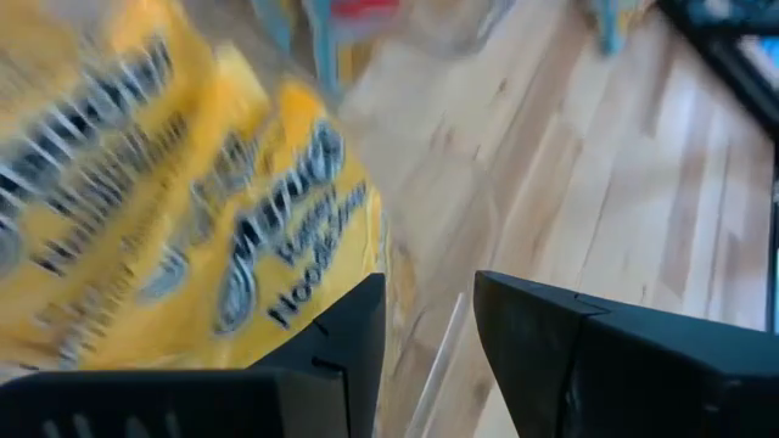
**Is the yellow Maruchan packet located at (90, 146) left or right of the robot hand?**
Left.

